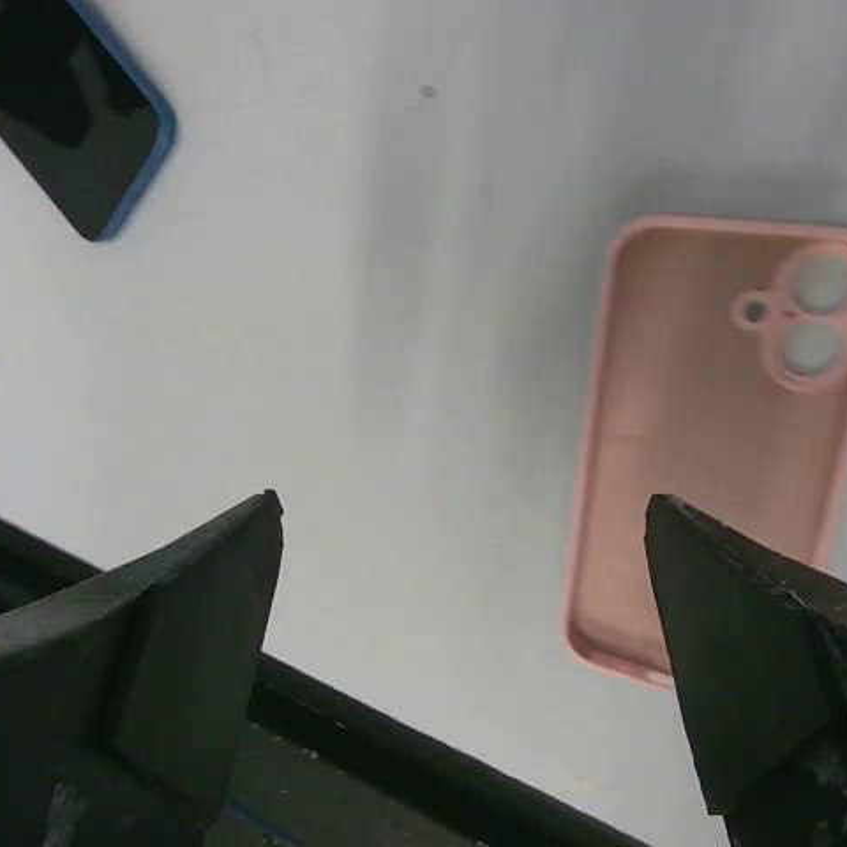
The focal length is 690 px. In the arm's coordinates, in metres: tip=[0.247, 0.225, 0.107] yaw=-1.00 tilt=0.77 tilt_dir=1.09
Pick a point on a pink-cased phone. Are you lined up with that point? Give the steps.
Pink-cased phone: pixel (740, 325)
Going straight down, the gripper lands at: (583, 419)
Gap right in the image ≈ 0.047 m
Gap up in the image ≈ 0.032 m
Image right, in the arm's axes = (cos(yaw), sin(yaw)) = (cos(-1.00), sin(-1.00)) = (0.540, -0.841)
Image up, in the arm's axes = (-sin(yaw), cos(yaw)) = (0.841, 0.540)
Move = gap right * image right + gap up * image up = 0.047 * (0.540, -0.841) + 0.032 * (0.841, 0.540) = (0.052, -0.022) m
Goal = tip + move = (0.247, 0.225) + (0.052, -0.022) = (0.299, 0.203) m
Distance to move = sqrt(0.052^2 + (-0.022)^2) = 0.056 m
Lined up (within 0.02 m)? 0.056 >= 0.02, so no
